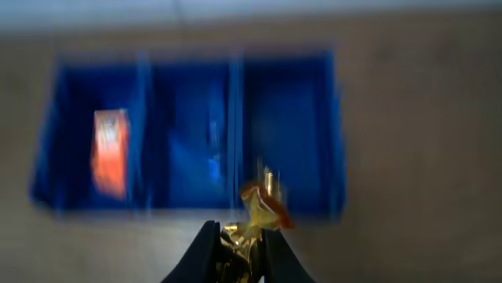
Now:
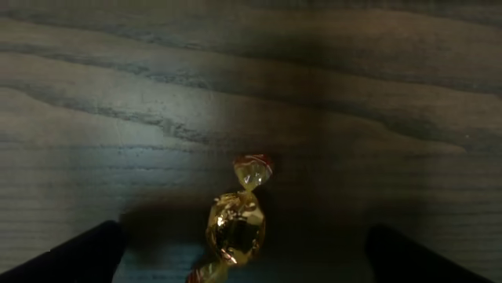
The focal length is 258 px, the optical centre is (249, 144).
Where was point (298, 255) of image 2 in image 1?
out of view
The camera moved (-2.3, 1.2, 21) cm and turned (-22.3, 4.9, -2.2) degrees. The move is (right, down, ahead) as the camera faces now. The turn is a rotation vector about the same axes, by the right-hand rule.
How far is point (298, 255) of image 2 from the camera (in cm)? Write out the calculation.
Same point in image 1: out of view, so can't triangulate
Depth by eye ≈ 10.6 cm
